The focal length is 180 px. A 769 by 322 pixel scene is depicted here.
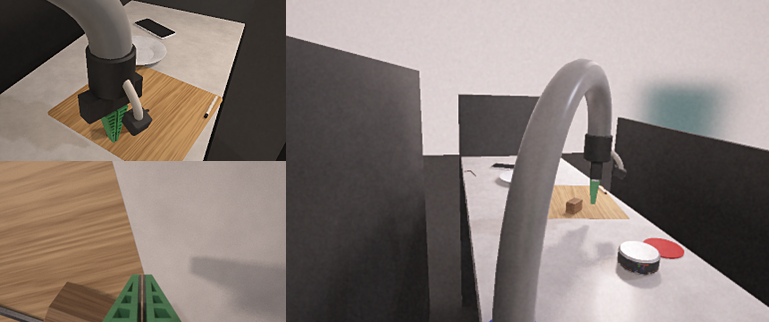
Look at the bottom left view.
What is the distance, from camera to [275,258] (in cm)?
14.5

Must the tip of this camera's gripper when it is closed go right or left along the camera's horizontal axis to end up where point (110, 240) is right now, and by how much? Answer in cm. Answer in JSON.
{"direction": "left", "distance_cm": 2.5}

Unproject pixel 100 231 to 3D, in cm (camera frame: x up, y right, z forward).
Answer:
(0.8, -3.3, 13.7)

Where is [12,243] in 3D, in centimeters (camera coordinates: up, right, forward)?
(-0.2, -10.4, 14.1)

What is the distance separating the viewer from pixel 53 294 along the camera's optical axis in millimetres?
157

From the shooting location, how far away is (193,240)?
14.0 centimetres

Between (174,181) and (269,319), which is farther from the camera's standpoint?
(269,319)

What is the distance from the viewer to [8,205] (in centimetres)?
13.0

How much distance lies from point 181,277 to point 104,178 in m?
0.100

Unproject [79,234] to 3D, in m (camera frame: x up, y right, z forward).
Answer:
(0.005, -0.050, 0.138)

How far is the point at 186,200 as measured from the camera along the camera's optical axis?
0.425ft

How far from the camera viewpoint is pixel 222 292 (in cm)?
15.7

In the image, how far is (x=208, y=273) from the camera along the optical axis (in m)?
0.150

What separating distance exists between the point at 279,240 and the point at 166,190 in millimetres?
99

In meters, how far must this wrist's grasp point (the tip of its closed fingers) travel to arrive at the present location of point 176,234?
0.058

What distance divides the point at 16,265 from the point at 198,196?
0.157 metres

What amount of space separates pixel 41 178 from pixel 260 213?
16.2 centimetres

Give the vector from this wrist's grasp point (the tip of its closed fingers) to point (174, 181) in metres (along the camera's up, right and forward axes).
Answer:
(0.067, 0.023, 0.027)

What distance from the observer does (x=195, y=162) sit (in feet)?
0.396

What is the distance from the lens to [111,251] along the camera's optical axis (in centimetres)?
14.3

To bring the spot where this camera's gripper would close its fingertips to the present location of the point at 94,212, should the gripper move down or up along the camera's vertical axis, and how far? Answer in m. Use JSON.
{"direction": "up", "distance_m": 0.046}

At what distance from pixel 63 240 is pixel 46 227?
1.6 centimetres

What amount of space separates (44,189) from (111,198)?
0.159 ft

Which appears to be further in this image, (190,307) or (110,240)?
(190,307)
